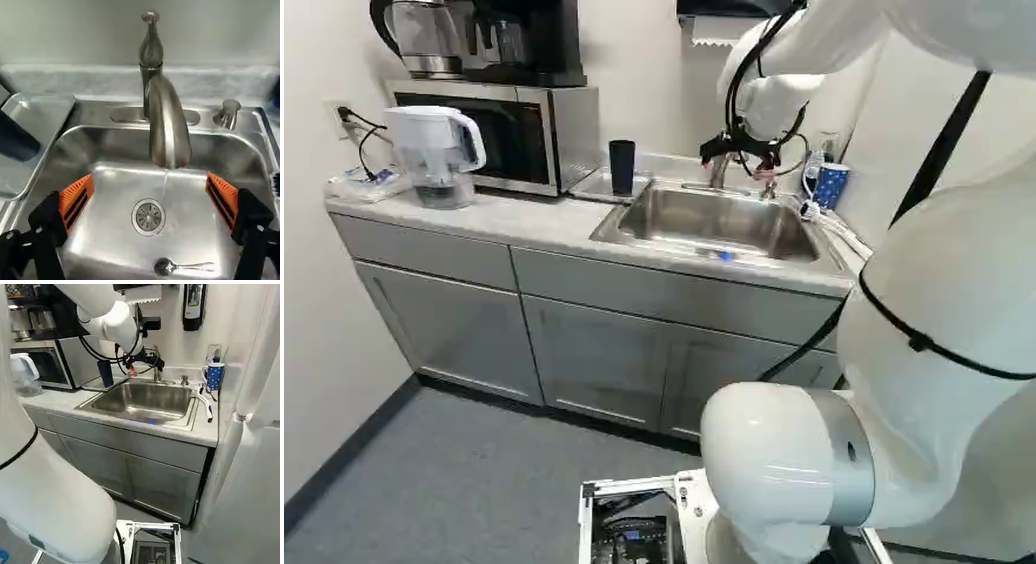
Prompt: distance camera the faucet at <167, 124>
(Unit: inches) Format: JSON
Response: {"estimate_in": 6.2}

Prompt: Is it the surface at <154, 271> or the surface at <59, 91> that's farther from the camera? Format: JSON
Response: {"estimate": "surface at <59, 91>"}

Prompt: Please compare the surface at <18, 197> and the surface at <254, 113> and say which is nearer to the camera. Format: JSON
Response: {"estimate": "surface at <18, 197>"}

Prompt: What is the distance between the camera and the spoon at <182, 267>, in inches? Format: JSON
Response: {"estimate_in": 11.6}

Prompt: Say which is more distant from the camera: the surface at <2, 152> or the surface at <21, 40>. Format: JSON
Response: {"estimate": "surface at <21, 40>"}

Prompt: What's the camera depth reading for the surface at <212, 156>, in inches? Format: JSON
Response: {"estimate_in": 17.0}

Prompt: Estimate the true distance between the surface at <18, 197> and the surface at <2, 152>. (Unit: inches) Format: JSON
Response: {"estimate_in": 4.2}

